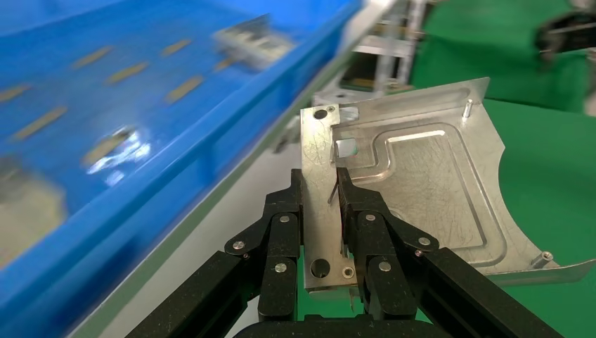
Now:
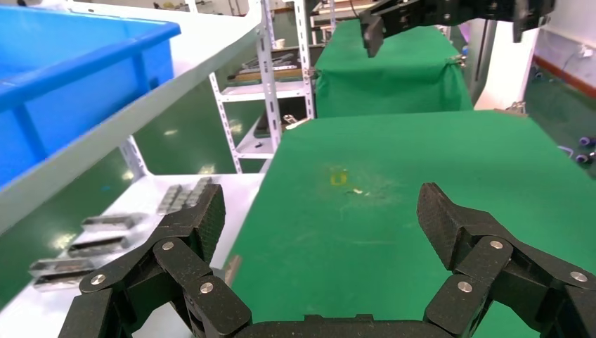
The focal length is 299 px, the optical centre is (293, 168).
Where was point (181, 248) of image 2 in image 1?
on the gripper
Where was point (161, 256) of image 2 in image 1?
on the gripper
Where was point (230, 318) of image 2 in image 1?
on the gripper
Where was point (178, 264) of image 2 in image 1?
on the gripper
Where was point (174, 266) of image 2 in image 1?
on the gripper
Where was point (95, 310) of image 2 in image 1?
on the gripper
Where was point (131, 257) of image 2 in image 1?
on the gripper
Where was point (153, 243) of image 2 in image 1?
on the gripper
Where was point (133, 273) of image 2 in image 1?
on the gripper
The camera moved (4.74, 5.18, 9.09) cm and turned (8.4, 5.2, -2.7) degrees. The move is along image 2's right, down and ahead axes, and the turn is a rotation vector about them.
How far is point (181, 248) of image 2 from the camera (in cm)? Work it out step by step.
Same point in image 1: it moves with the camera, so can't triangulate
Depth by eye ≈ 10.3 cm
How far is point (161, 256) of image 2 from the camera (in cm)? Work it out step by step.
Same point in image 1: it moves with the camera, so can't triangulate
Depth by eye ≈ 10.0 cm
